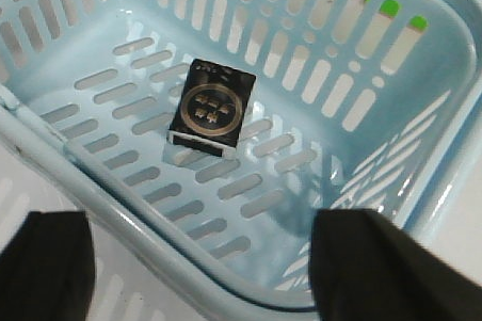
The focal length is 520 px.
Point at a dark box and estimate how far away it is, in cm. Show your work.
Position in the image: (215, 96)
Edges: (199, 149), (223, 66)
Size in pixels = √((223 − 199)² + (149 − 66)²) = 86 px
Physical size ≈ 7.2 cm
Depth = focal length × physical size / size in pixels = 520 × 7.2 / 86 = 43.5 cm
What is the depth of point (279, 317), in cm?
19.5
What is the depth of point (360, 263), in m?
0.093
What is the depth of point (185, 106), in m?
0.412
